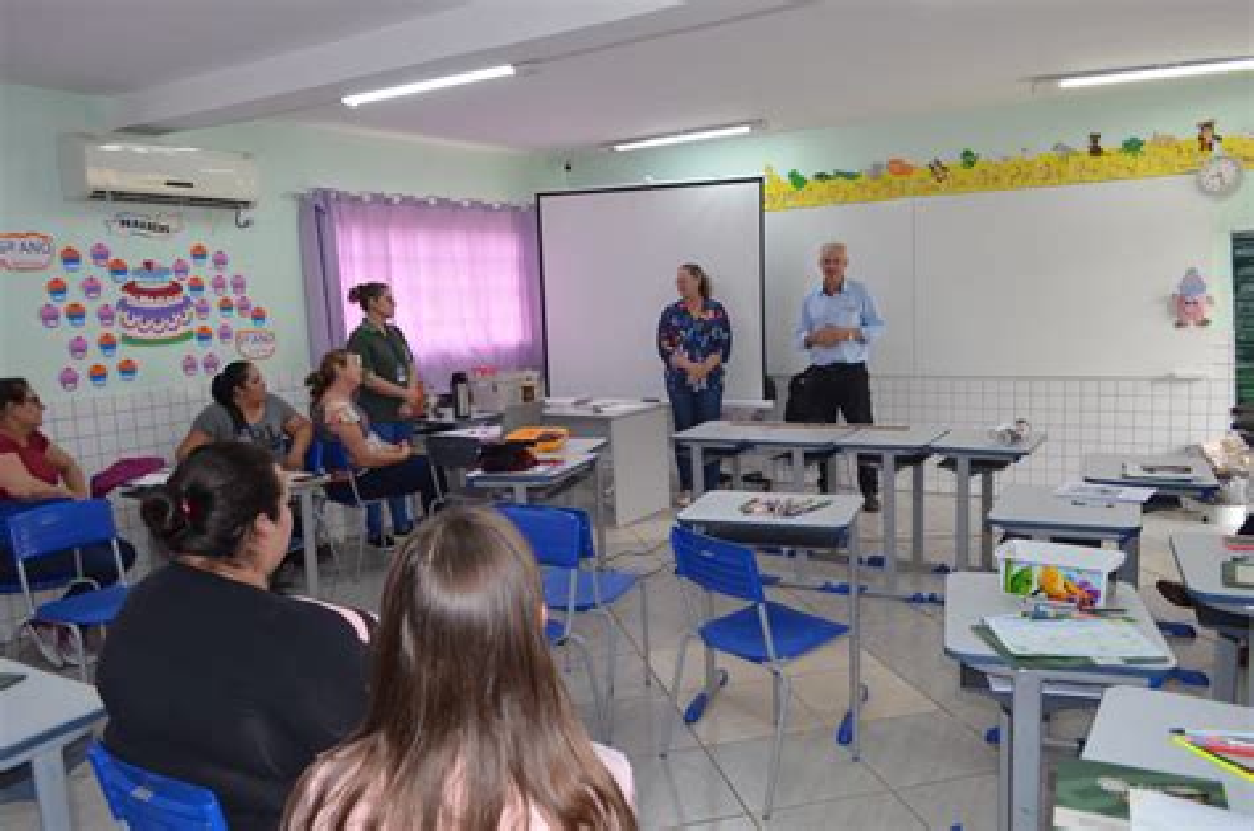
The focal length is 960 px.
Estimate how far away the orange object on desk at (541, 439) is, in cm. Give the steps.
Endpoints: (505, 438), (568, 438)
Real size ≈ 29.7 cm
Size in pixels = 568 − 505 = 63 px
Depth = focal length × real size ÷ size in pixels = 960 × 29.7 ÷ 63 = 452.6 cm
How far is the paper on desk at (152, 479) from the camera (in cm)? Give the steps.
Endpoints: (128, 485), (170, 475)
Real size ≈ 19.8 cm
Size in pixels = √((170 − 128)² + (485 − 475)²) = 43 px
Depth = focal length × real size ÷ size in pixels = 960 × 19.8 ÷ 43 = 442.0 cm
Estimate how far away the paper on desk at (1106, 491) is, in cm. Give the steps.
Endpoints: (1056, 490), (1153, 495)
Real size ≈ 33.9 cm
Size in pixels = √((1153 − 1056)² + (495 − 490)²) = 97 px
Depth = focal length × real size ÷ size in pixels = 960 × 33.9 ÷ 97 = 335.5 cm
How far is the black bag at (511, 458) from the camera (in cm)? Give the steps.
Endpoints: (478, 463), (536, 458)
Real size ≈ 25.8 cm
Size in pixels = √((536 − 478)² + (463 − 458)²) = 58 px
Depth = focal length × real size ÷ size in pixels = 960 × 25.8 ÷ 58 = 427.0 cm
